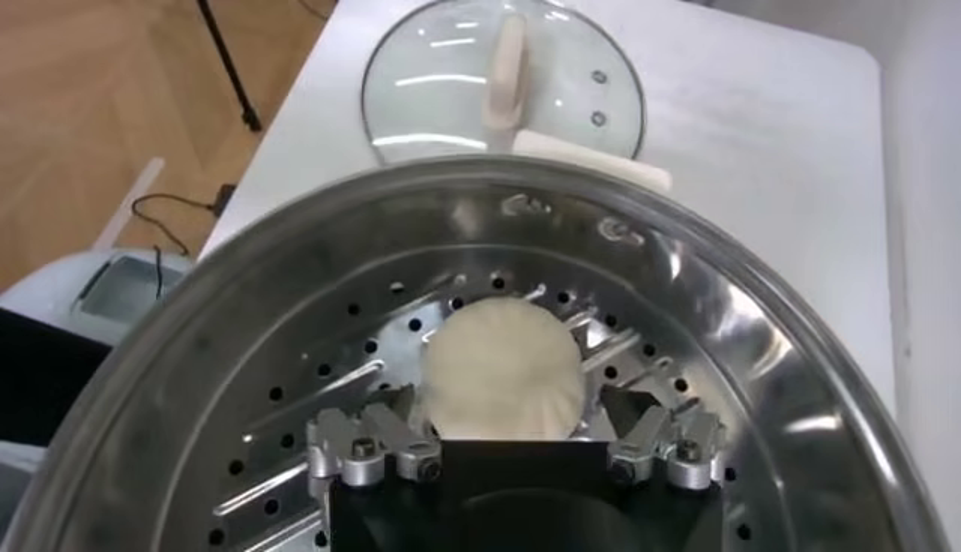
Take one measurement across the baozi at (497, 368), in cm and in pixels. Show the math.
Physical span ≈ 7.1 cm
Opposite edges: (422, 368), (583, 368)
Span in pixels = 583 − 422 = 161 px
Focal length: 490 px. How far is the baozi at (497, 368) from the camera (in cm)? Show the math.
Distance = focal length × physical span / span in pixels = 490 × 7.1 / 161 = 21.6 cm
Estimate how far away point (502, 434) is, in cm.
20.3
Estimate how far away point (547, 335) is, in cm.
21.4
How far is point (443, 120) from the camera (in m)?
0.48
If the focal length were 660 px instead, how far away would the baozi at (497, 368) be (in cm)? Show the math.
Distance = focal length × physical span / span in pixels = 660 × 7.1 / 161 = 29.1 cm
